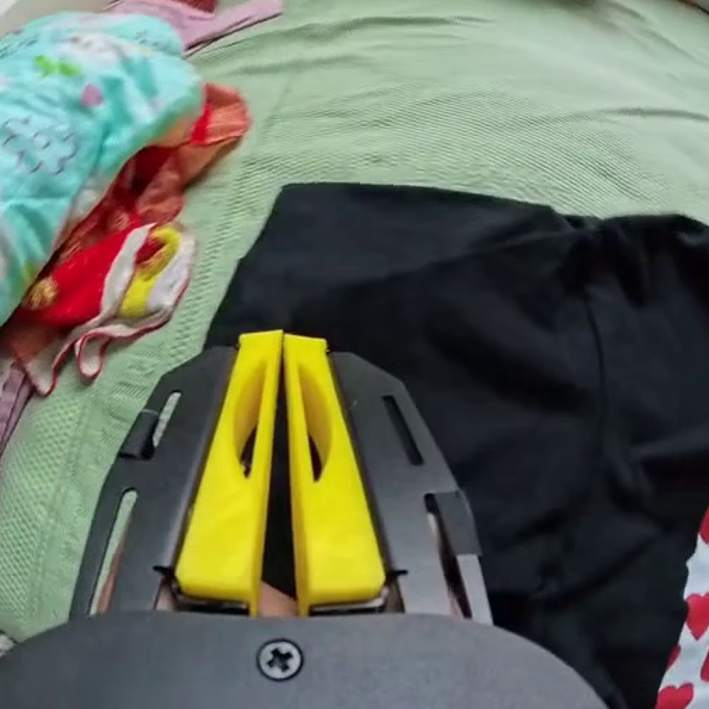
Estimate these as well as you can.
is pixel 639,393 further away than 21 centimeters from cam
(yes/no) yes
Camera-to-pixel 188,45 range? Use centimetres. 61.3 centimeters
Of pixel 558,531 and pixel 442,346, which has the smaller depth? pixel 558,531
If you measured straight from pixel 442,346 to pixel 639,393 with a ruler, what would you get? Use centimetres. 18.0 centimeters
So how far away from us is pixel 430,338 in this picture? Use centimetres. 30.9 centimeters
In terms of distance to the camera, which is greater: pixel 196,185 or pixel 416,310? pixel 196,185
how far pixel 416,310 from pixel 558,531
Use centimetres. 19.9 centimeters
